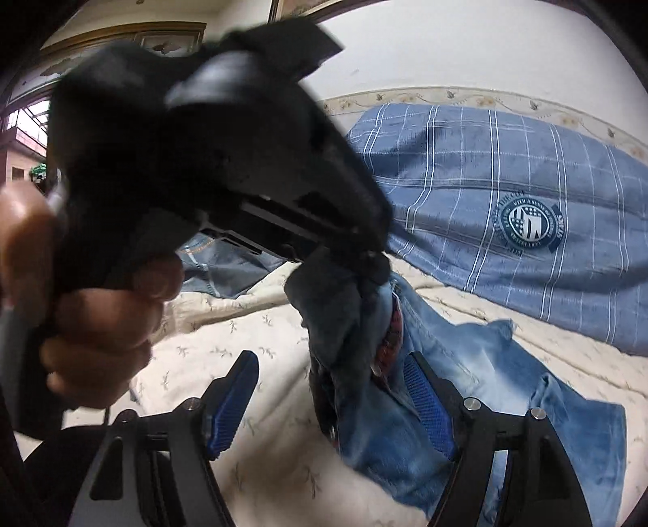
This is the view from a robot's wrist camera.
What's the camera's distance to the pinched waistband at (340, 324)?
(A) 132 millimeters
(B) 40 millimeters
(C) 73 millimeters
Answer: A
is the spot at pixel (179, 298) more distant from the lens than the spot at pixel (338, 303)
(A) Yes
(B) No
Answer: A
the spot at pixel (450, 202) further from lens than the spot at pixel (306, 186)
(A) No
(B) Yes
Answer: B
Tell me if the spot at pixel (332, 172) is nearer to the camera than 30 millimeters.
(A) Yes
(B) No
Answer: B
Which is farther away in this picture, the spot at pixel (350, 124) or the spot at pixel (459, 406)?
(A) the spot at pixel (350, 124)
(B) the spot at pixel (459, 406)
Answer: A
Straight-line distance, the spot at pixel (459, 406) to the pinched waistband at (340, 324)?
(A) 46 millimeters
(B) 76 millimeters
(C) 28 millimeters
Answer: B
